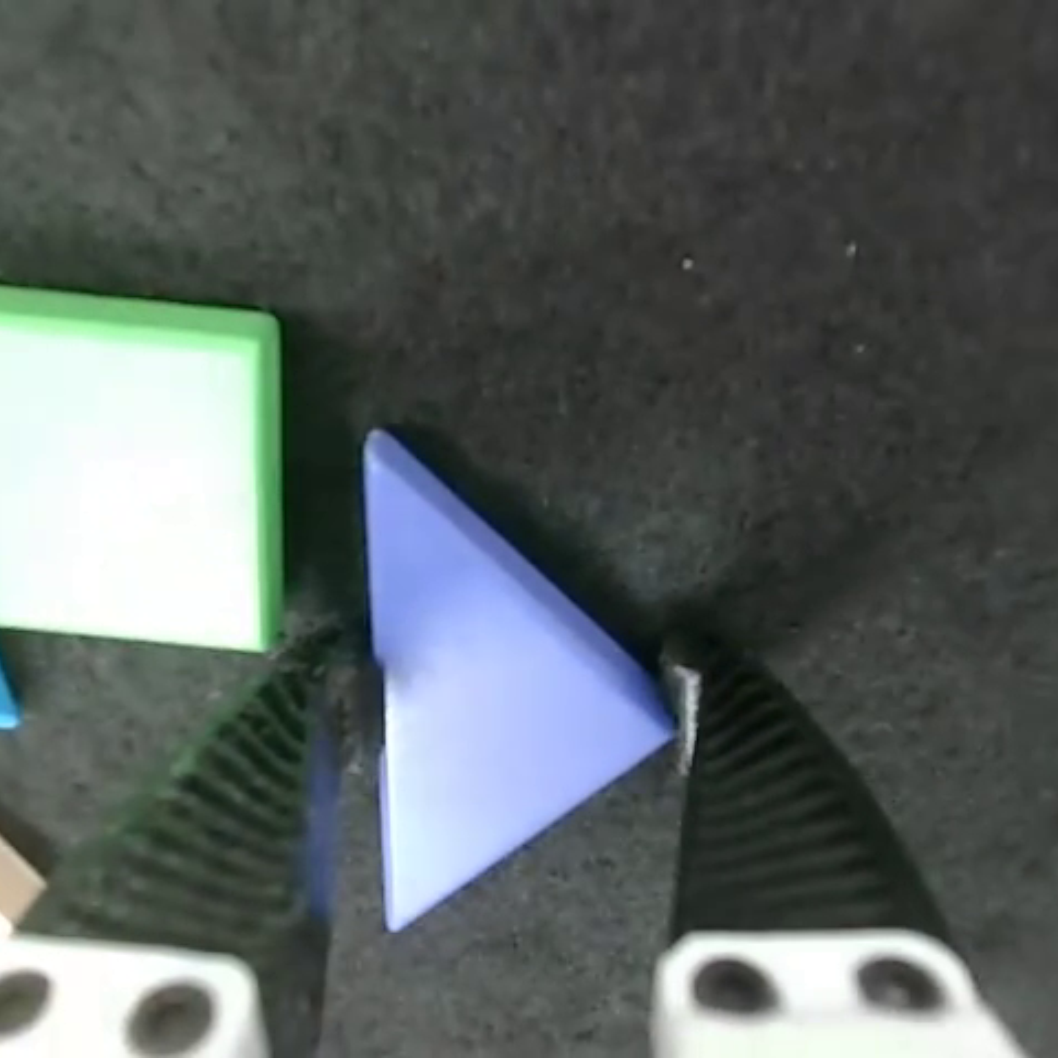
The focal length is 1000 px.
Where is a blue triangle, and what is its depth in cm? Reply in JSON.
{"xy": [519, 710], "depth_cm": 11.3}
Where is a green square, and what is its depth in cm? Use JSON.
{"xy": [93, 452], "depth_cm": 9.6}
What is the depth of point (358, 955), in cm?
14.6
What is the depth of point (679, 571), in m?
0.109
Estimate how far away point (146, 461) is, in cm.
9.6
